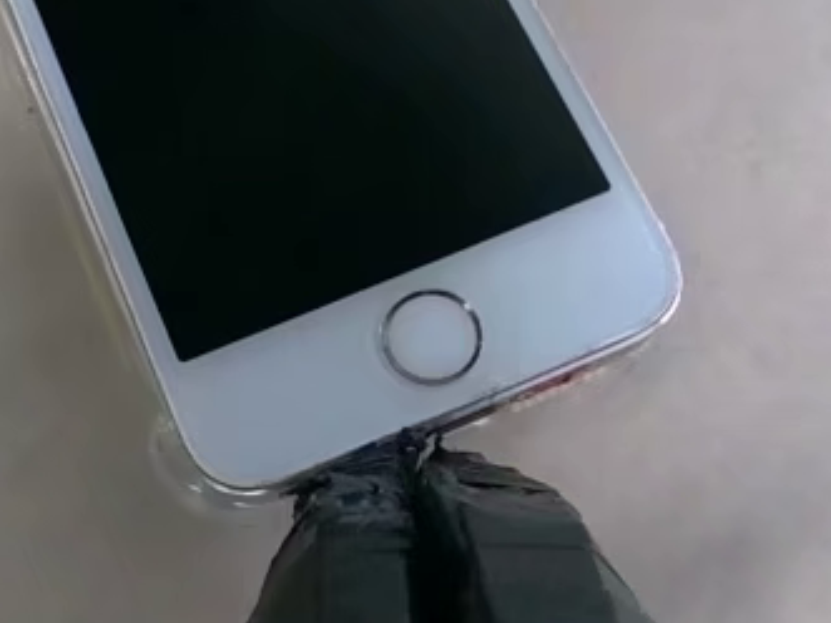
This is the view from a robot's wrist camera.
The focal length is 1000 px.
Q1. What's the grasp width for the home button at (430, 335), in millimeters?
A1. About 10 millimeters, judging by the image.

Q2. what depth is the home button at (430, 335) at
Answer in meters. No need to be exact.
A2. Roughly 0.10 meters from the viewpoint.

